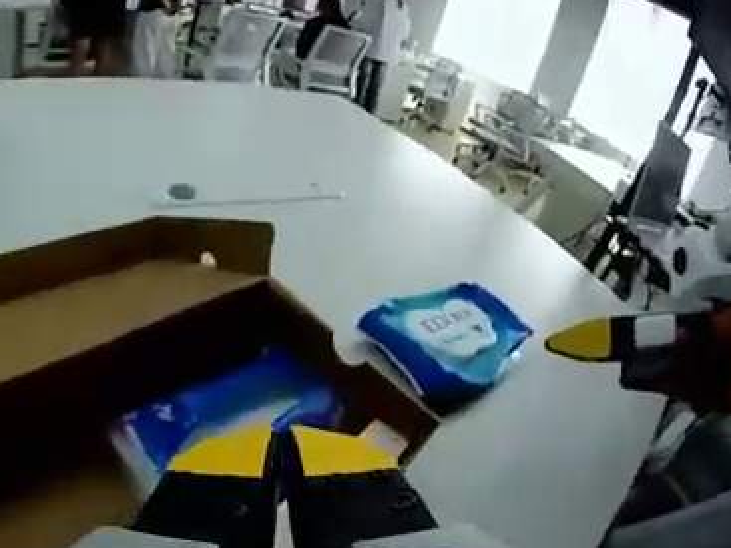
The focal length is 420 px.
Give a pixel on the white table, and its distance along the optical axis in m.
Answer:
(32, 168), 0.415 m

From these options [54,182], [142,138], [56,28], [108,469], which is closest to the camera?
[108,469]

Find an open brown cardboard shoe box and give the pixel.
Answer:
(12,367)

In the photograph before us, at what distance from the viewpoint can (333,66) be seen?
2.892 m

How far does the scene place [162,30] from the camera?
2.174 m

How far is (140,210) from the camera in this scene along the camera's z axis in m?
0.437

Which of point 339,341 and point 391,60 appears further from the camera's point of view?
point 391,60

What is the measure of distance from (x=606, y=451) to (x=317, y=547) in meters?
0.461

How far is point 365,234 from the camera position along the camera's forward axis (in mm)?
574

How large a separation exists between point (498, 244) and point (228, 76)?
227.7 centimetres

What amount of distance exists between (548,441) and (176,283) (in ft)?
1.235

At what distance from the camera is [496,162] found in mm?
4075

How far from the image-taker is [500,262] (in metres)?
0.656

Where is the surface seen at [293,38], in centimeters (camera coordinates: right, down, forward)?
(-52.0, -190.3, 301.0)

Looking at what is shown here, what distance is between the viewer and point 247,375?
250 mm

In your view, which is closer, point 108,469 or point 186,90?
point 108,469

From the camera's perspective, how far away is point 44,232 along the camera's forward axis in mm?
345

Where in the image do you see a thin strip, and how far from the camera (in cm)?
(245, 200), 53.7 cm

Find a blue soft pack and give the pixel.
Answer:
(232, 397)

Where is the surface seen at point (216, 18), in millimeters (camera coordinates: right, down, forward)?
(-1151, -2099, 2846)

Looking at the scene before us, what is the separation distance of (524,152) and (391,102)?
1.471m
